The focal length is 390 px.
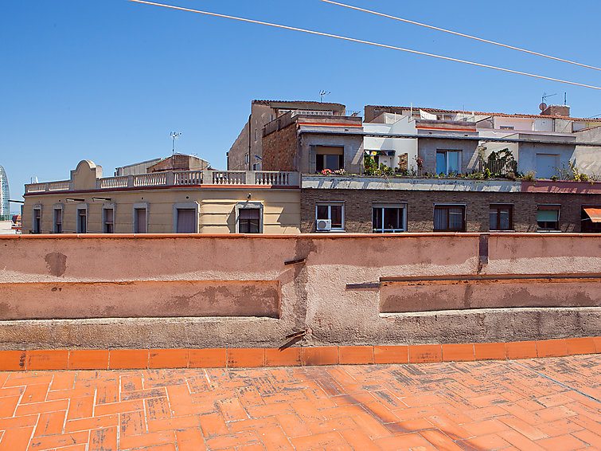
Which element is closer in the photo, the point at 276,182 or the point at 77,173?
the point at 276,182

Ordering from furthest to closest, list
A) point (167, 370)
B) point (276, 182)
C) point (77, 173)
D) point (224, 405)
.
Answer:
1. point (77, 173)
2. point (276, 182)
3. point (167, 370)
4. point (224, 405)

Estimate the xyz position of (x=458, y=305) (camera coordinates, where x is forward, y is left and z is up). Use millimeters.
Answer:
(5699, -2295, -1159)

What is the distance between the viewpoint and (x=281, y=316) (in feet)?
16.9

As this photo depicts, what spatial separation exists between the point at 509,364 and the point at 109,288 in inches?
214

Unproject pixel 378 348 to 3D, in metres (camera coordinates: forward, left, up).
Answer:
(5.31, -1.05, -1.66)

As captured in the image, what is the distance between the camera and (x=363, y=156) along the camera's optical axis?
23.3 metres

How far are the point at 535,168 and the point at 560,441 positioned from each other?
26054 millimetres

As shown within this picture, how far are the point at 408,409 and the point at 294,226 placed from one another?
58.8 feet

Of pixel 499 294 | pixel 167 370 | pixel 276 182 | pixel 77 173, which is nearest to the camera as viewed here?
pixel 167 370

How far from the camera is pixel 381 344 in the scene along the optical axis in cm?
536

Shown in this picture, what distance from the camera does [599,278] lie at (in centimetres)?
613

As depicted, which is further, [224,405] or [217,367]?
[217,367]

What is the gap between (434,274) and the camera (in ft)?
18.2

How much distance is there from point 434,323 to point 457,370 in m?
0.67

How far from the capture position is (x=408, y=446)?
3521 millimetres

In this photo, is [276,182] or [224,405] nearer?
[224,405]

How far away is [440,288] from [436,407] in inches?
72.8

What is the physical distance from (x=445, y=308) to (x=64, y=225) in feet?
98.6

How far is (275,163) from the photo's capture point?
2759 cm

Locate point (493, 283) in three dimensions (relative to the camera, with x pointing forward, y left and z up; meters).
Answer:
(5.77, -2.83, -0.85)

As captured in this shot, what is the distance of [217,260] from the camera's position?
504 cm

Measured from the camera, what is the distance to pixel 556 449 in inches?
139
